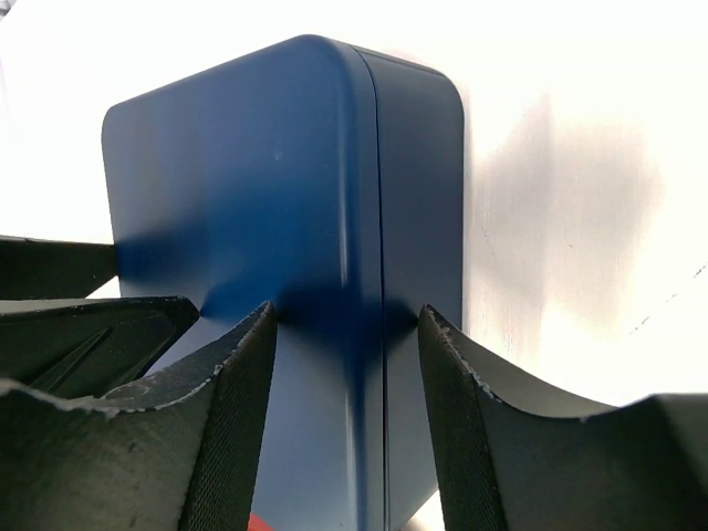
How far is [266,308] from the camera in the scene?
0.139m

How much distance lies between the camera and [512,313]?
16.1 centimetres

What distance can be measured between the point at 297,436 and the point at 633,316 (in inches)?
4.61

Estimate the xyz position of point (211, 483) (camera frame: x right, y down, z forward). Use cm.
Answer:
(-2.7, 4.2, 8.2)

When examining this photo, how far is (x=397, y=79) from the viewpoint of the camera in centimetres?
12.8

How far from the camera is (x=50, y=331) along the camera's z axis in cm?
14.3

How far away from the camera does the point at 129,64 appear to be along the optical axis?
33.1 centimetres

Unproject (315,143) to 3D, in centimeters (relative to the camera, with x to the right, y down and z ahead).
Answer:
(-1.1, -3.5, 12.4)

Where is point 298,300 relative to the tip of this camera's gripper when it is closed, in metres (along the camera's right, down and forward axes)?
(-0.016, -0.007, -0.010)

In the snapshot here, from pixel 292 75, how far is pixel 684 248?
0.124m

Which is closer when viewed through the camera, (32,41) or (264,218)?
(264,218)

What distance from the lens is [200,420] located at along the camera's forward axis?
0.248 ft

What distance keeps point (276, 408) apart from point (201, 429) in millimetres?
83

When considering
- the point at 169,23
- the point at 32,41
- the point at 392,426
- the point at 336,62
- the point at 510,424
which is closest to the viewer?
the point at 510,424

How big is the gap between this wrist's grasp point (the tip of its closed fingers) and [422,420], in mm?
45

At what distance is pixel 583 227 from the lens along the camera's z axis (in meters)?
0.140

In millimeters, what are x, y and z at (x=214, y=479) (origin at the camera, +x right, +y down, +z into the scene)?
(-27, 41, 83)

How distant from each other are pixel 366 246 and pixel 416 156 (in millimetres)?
35

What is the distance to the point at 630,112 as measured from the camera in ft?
0.414

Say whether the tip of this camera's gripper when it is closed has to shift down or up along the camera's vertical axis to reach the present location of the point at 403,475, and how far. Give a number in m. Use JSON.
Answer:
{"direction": "down", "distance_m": 0.054}

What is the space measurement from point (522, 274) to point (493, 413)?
92 millimetres

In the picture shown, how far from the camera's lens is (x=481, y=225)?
0.163 meters

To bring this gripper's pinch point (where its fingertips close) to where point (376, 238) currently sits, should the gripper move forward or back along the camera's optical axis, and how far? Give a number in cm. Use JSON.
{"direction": "back", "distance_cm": 2.3}

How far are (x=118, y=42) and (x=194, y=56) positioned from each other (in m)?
0.117

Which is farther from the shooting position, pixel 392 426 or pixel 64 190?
pixel 64 190

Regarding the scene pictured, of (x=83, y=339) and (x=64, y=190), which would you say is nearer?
(x=83, y=339)

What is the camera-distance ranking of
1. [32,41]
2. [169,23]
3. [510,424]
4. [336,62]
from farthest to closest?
[32,41] → [169,23] → [336,62] → [510,424]
